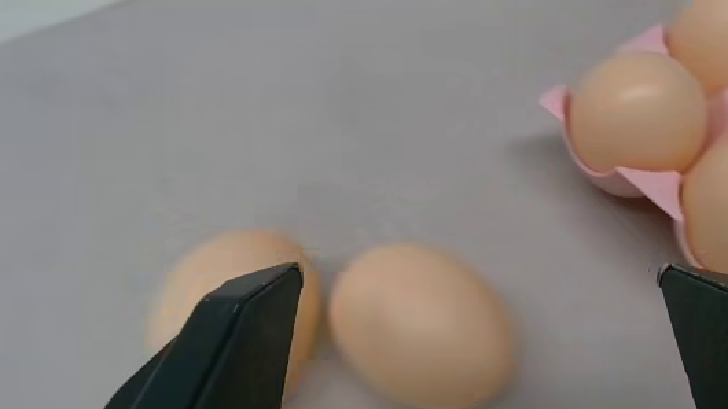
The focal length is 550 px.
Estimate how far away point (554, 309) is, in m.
0.159
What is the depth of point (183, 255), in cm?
16.8
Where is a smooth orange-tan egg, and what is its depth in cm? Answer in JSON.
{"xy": [422, 328], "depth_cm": 12.2}
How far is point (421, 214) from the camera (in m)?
0.177
